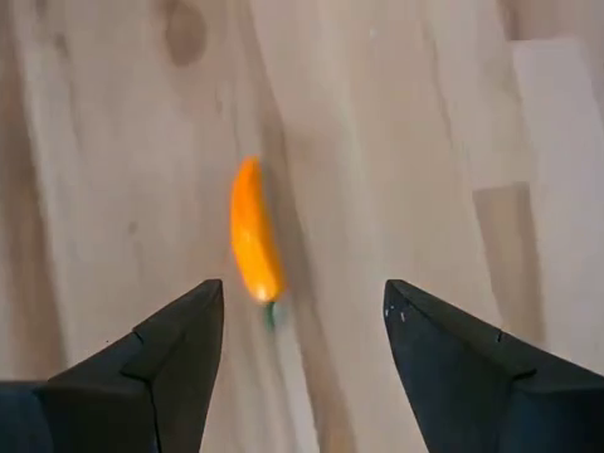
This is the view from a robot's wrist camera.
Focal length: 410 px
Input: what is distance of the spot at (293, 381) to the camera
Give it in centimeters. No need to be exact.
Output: ~17 cm
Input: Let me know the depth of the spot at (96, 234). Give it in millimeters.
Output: ~153 mm
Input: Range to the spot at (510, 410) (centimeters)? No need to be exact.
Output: ~6 cm
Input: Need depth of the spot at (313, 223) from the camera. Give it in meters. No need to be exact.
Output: ~0.18 m
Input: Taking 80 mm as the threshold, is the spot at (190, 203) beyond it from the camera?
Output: yes
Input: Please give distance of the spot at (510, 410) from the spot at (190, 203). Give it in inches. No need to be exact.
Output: ~5 in
